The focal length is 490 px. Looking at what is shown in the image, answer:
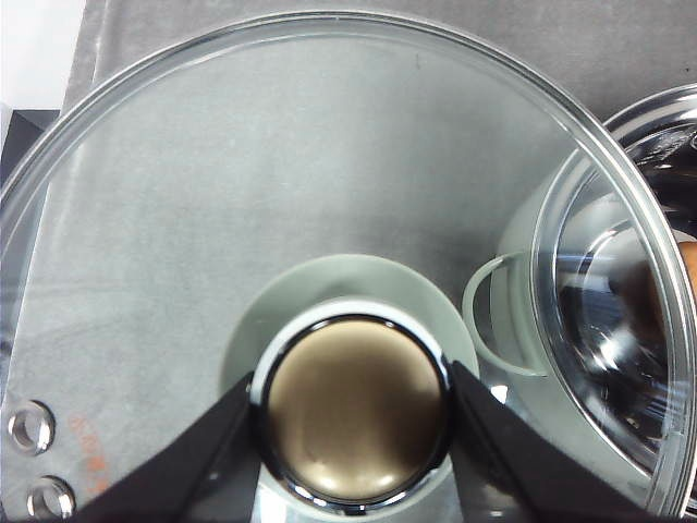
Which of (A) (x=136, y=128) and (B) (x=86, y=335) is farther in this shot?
(A) (x=136, y=128)

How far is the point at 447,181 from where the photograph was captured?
44.6 centimetres

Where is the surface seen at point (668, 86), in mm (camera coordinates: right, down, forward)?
(272, -155, 442)

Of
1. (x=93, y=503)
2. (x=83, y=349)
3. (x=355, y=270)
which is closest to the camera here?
(x=93, y=503)

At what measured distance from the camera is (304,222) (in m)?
0.454

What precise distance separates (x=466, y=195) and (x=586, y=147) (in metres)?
0.270

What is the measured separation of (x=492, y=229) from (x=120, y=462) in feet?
1.233

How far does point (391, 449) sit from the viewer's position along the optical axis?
105mm

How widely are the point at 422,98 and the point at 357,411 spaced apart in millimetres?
411

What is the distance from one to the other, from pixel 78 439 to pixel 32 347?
0.097 m

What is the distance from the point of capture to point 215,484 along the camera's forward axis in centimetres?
8.1

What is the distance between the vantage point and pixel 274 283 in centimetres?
13.0

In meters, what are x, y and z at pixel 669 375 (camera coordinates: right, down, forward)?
(0.109, 0.041, 0.176)

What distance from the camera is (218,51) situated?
0.161 metres

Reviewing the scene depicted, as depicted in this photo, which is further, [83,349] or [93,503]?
[83,349]

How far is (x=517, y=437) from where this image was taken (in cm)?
8.9

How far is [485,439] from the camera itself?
0.089m

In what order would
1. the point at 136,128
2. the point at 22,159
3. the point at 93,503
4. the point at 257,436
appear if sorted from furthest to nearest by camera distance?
the point at 136,128
the point at 22,159
the point at 257,436
the point at 93,503

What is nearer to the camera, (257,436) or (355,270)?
(257,436)

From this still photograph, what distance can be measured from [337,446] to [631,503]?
0.056 meters

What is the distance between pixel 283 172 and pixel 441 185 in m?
0.148

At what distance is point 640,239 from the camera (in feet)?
0.578

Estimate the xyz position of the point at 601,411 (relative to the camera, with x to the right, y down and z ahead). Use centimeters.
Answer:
(13.0, 8.2, 27.0)
